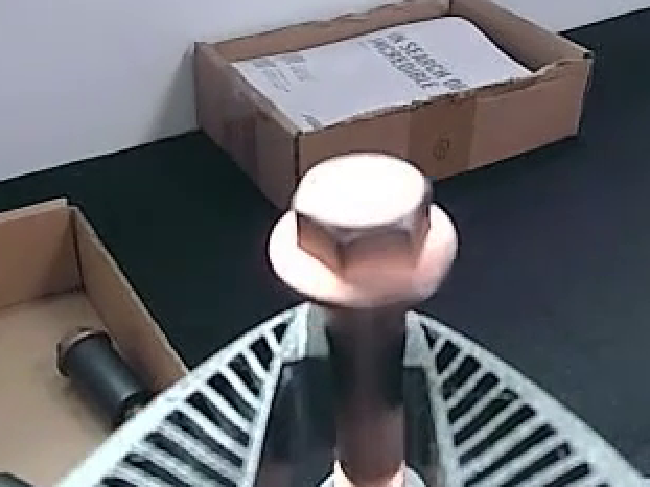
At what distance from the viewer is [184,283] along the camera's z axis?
51.0 cm

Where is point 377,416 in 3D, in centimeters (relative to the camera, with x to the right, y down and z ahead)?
(0.7, 2.4, 13.0)

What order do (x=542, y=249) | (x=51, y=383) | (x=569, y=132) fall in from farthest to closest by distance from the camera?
(x=569, y=132), (x=542, y=249), (x=51, y=383)

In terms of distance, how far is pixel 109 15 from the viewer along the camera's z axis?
0.56 metres

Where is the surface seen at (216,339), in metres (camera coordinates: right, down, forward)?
(-0.052, 0.047, 0.476)

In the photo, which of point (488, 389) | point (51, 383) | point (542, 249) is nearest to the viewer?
point (488, 389)

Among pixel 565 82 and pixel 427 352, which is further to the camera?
pixel 565 82

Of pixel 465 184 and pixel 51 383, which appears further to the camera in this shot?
pixel 465 184

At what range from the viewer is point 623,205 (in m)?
0.56

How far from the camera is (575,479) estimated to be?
9.5 cm

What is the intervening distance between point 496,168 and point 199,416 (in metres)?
0.50

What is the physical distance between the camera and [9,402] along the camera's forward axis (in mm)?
447

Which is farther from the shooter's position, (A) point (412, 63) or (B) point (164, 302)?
(A) point (412, 63)

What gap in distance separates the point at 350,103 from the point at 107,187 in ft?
0.49

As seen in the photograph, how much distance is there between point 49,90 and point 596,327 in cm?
33.9

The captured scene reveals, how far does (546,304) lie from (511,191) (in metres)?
0.10

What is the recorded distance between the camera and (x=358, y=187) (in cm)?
11.3

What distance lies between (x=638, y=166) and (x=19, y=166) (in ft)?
1.24

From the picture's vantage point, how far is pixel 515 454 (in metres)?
0.10

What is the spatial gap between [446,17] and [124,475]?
2.064 feet

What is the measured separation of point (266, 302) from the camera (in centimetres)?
49.5

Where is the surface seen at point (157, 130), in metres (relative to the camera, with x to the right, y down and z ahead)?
(-0.106, -0.072, 0.620)

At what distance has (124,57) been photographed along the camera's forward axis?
22.90 inches
